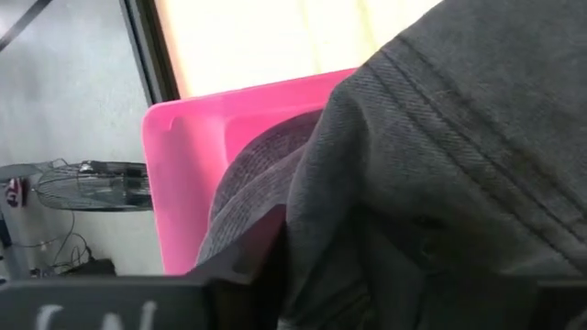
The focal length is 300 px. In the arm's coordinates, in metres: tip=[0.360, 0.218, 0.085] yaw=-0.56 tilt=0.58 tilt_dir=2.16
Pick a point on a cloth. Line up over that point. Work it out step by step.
Cloth: at (311, 228)
Going straight down, the gripper lands at: (323, 219)
Error right in the image ≈ 0.008 m (as if seen from straight overhead; perspective puts the point's pixel left of the landing spot)
Error up in the image ≈ 0.005 m (as if seen from straight overhead; perspective puts the point's pixel below the landing spot)
Image right, in the arm's axes = (cos(yaw), sin(yaw)) = (cos(-0.56), sin(-0.56)) = (0.847, -0.531)
Image up, in the arm's axes = (-sin(yaw), cos(yaw)) = (0.531, 0.847)
Move = error right × image right + error up × image up = 0.008 × (0.847, -0.531) + 0.005 × (0.531, 0.847) = (0.009, 0.000) m
Target = tip + move = (0.360, 0.218) + (0.009, 0.000) = (0.369, 0.218) m
Length of the move = √(0.009² + 0.000²) = 0.009 m
Lined up already (within 0.02 m)? 0.009 < 0.02, so yes
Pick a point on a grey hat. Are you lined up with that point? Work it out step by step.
Grey hat: at (441, 137)
Going straight down, the gripper lands at: (323, 219)
Error right in the image ≈ 0.039 m
Error up in the image ≈ 0.030 m
Image right, in the arm's axes = (cos(yaw), sin(yaw)) = (cos(-0.56), sin(-0.56)) = (0.847, -0.531)
Image up, in the arm's axes = (-sin(yaw), cos(yaw)) = (0.531, 0.847)
Move = error right × image right + error up × image up = 0.039 × (0.847, -0.531) + 0.030 × (0.531, 0.847) = (0.049, 0.005) m
Target = tip + move = (0.360, 0.218) + (0.049, 0.005) = (0.409, 0.223) m
Length of the move = √(0.049² + 0.005²) = 0.049 m
Lined up (within 0.02 m)? 0.049 ≥ 0.02, so no
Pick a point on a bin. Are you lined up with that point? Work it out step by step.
Bin: at (183, 183)
Going straight down, the gripper lands at: (323, 219)
Error right in the image ≈ -0.130 m
Error up in the image ≈ -0.005 m (as if seen from straight overhead; perspective puts the point's pixel above the landing spot)
Image right, in the arm's axes = (cos(yaw), sin(yaw)) = (cos(-0.56), sin(-0.56)) = (0.847, -0.531)
Image up, in the arm's axes = (-sin(yaw), cos(yaw)) = (0.531, 0.847)
Move = error right × image right + error up × image up = -0.130 × (0.847, -0.531) + (-0.005) × (0.531, 0.847) = (-0.113, 0.065) m
Target = tip + move = (0.360, 0.218) + (-0.113, 0.065) = (0.247, 0.283) m
Length of the move = √((-0.113)² + 0.065²) = 0.130 m
Lined up (within 0.02 m)? 0.130 ≥ 0.02, so no
